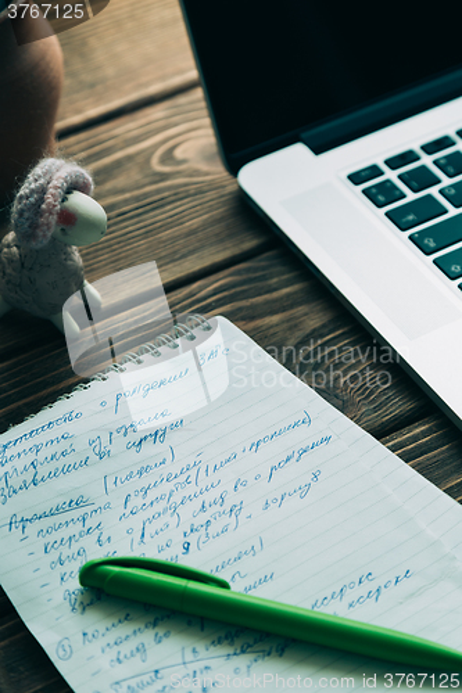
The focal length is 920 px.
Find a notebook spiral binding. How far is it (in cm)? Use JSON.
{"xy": [142, 352], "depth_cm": 30.2}
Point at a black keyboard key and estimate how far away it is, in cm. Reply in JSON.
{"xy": [415, 212], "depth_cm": 31.0}
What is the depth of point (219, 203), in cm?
35.1
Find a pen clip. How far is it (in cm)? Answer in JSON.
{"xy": [161, 568], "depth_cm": 25.3}
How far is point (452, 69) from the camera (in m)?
0.344
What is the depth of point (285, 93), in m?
0.324
